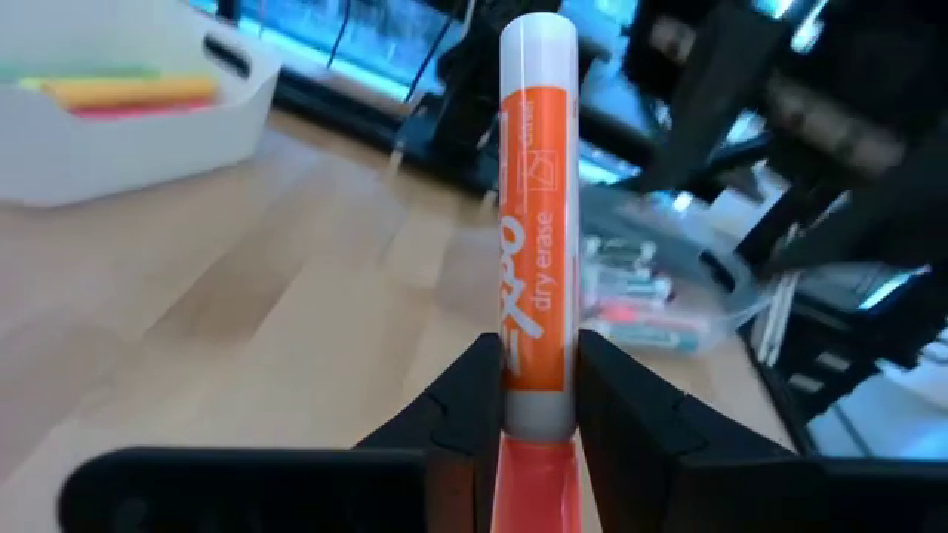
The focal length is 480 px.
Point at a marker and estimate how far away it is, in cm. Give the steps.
Location: (538, 37)
Edges: (501, 227), (576, 227)
Span in pixels = 576 − 501 = 75 px
True span ≈ 1.6 cm
Distance = focal length × true span / span in pixels = 480 × 1.6 / 75 = 10.2 cm
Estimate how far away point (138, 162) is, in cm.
31.2
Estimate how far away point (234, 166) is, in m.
0.388
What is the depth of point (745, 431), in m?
0.062
